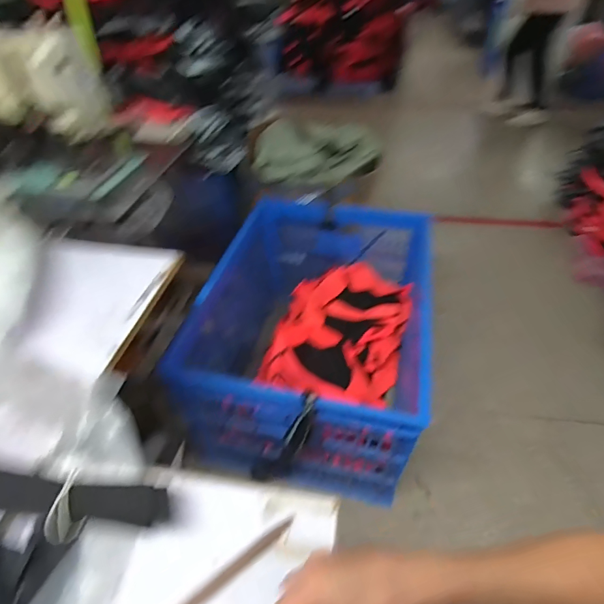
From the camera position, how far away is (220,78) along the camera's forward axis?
1409 millimetres

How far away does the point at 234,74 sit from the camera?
1.44 metres

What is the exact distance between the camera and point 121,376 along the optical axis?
0.51m

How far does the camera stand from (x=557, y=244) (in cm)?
183.6

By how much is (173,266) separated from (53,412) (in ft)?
1.00

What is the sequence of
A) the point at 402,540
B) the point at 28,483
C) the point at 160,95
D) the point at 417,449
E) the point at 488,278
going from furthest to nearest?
1. the point at 488,278
2. the point at 160,95
3. the point at 417,449
4. the point at 402,540
5. the point at 28,483

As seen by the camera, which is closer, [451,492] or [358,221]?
[451,492]

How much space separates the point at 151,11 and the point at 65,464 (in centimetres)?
134.6

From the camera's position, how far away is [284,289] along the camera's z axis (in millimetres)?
1586

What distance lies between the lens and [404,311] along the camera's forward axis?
1.27 meters

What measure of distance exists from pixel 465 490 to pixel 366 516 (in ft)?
1.02

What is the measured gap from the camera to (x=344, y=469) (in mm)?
1056

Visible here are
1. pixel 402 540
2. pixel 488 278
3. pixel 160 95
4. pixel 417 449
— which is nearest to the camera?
pixel 402 540

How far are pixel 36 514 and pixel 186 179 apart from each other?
1.22 meters

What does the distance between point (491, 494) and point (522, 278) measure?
1.34 meters

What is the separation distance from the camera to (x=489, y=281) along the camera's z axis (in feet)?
7.47

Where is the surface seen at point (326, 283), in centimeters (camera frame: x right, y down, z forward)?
(9.0, -6.9, 142.1)

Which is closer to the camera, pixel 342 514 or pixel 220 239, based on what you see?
pixel 342 514

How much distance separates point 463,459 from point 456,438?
0.06 m

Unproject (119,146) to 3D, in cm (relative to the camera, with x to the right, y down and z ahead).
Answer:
(-64.2, -54.8, 135.6)

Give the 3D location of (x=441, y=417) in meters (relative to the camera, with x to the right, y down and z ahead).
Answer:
(0.461, 0.379, 1.267)

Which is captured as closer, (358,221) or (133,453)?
(133,453)

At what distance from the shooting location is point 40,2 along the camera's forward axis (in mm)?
1204
